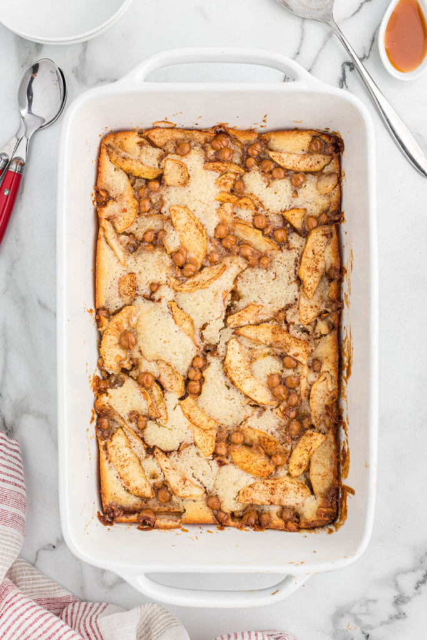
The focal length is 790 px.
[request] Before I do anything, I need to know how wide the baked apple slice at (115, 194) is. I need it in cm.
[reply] 2.8 cm
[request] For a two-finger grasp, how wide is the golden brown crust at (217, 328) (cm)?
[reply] 17.3 cm
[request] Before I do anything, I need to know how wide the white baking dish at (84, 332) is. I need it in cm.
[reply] 21.9 cm
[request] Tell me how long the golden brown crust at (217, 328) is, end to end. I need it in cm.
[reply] 28.9 cm
